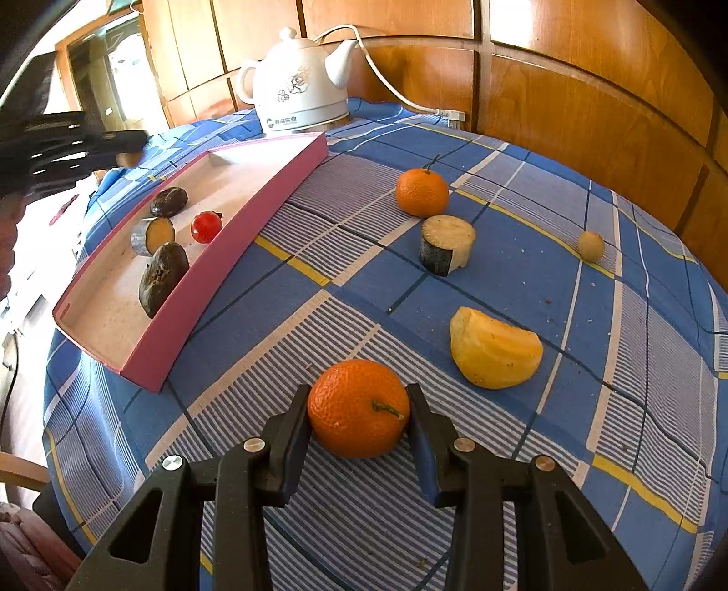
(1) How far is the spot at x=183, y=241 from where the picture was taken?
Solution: 0.209 m
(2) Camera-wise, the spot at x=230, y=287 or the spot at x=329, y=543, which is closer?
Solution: the spot at x=329, y=543
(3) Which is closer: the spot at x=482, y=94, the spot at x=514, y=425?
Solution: the spot at x=514, y=425
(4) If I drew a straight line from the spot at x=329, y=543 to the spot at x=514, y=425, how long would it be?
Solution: 0.097 m
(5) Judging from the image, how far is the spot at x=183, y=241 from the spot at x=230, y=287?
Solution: 0.096 m
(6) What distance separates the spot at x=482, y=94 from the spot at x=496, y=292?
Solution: 0.382 m
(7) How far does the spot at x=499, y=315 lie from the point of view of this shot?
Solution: 0.148 m
